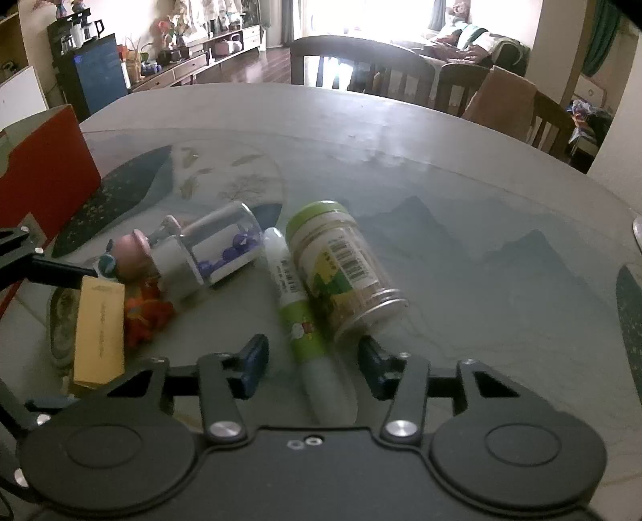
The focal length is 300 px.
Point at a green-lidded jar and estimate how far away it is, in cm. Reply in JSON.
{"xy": [348, 284], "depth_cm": 14.7}
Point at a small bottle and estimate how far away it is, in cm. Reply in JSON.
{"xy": [324, 388], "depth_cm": 14.4}
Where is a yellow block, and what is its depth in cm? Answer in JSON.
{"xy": [99, 359], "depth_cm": 12.5}
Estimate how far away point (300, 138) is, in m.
0.312
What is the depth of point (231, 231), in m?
0.189
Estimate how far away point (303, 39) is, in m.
0.695
